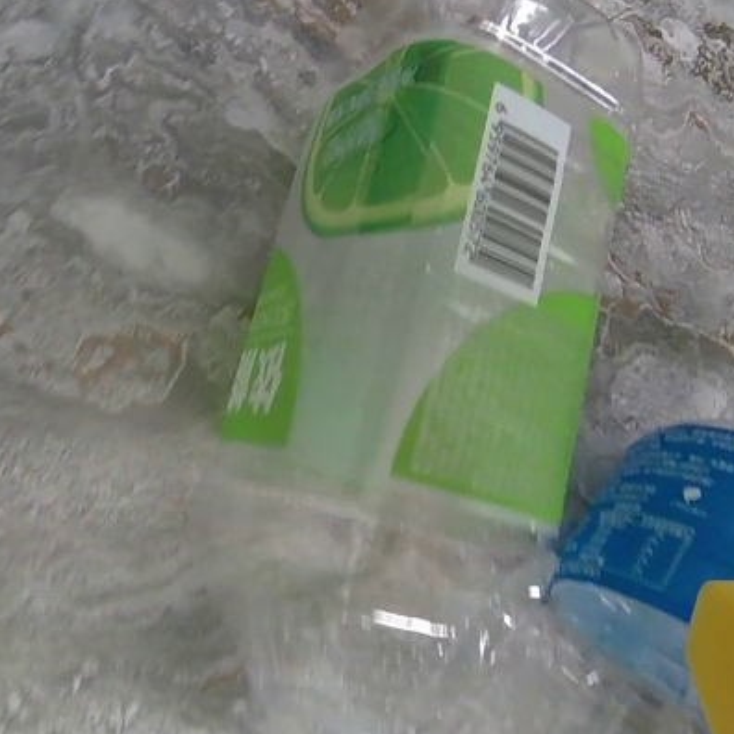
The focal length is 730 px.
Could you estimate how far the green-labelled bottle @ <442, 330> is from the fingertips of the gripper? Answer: It measures 4.5 centimetres.
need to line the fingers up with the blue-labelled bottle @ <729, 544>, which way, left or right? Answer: Right, judging by the image.
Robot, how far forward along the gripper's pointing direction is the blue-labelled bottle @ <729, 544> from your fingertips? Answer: Approximately 4.6 centimetres.
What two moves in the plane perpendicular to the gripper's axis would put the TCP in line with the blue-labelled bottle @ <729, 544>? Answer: Move 8.0 centimetres right and 2.6 centimetres down.
